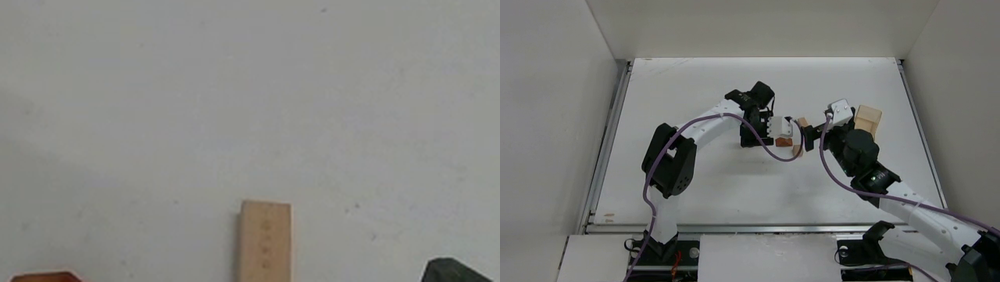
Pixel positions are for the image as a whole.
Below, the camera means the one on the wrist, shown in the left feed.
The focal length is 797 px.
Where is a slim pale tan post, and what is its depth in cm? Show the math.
Position in the image: (262, 277)
Edge pixels: (233, 277), (291, 280)
Size in pixels = sqrt((291 - 233)^2 + (280 - 277)^2) = 58 px
True size ≈ 2.7 cm
Depth = focal length * true size / size in pixels = 797 * 2.7 / 58 = 37.1 cm
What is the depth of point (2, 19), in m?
0.458
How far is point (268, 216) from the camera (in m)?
0.392
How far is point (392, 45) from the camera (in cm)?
48.1
